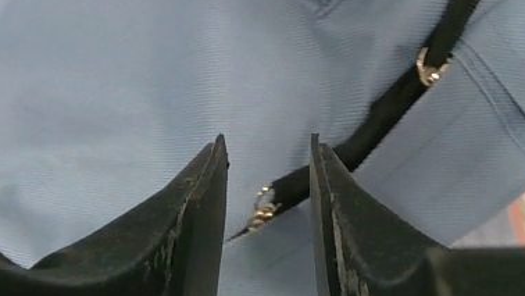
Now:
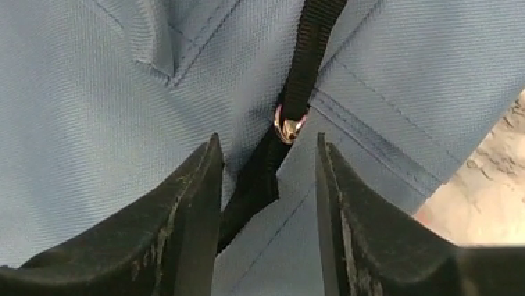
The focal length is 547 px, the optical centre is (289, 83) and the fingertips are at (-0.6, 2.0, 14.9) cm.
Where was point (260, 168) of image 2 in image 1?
[392, 105]
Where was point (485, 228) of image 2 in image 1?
out of view
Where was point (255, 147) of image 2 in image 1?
[393, 84]
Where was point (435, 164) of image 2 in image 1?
out of view
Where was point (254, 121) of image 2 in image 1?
[397, 58]
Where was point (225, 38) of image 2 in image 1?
out of view
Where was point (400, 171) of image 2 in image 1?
[524, 143]
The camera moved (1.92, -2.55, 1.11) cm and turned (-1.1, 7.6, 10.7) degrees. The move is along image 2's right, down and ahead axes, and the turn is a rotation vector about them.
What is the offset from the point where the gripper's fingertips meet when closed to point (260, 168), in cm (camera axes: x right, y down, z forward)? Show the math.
Same point in image 1: (392, 105)
Lens distortion: small
Without the rotation = (392, 105) rotated by (1.1, -7.6, -10.7) degrees = (320, 82)
Parallax in y = 82 - 168 = -86 px
Pixels from centre = 82 - 83 = -1 px
Depth = (focal length * move down - pixels from centre * move ahead) / parallax = (547 * (-2.55) - (-1) * 1.11) / (-86) = (-1394.85 - (-1.11)) / (-86) = -1393.74 / (-86) = 16.2 cm
Right of the camera = (x - centre x) * depth / focal length = (260 - 289) * 16.2 / 547 = -0.9 cm
Down from the camera = (y - centre y) * depth / focal length = (168 - 83) * 16.2 / 547 = 2.5 cm
Offset = (right, down, depth) - fingertips = (-0.9, 2.5, 16.2) - (-0.6, 2.0, 14.9) = (-0.3, 0.5, 1.3) cm
Would the fingertips close on that exact spot? maybe
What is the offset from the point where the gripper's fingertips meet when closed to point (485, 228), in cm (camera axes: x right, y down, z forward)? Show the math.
Same point in image 1: out of view, so can't triangulate
Depth by eye ≈ 25.3 cm
Right of the camera = (x - centre x) * depth / focal length = (485 - 289) * 25.3 / 547 = 9.1 cm
Down from the camera = (y - centre y) * depth / focal length = (228 - 83) * 25.3 / 547 = 6.7 cm
Offset = (right, down, depth) - fingertips = (9.1, 6.7, 25.3) - (-0.6, 2.0, 14.9) = (9.7, 4.7, 10.4) cm
Would the fingertips close on that exact spot? no
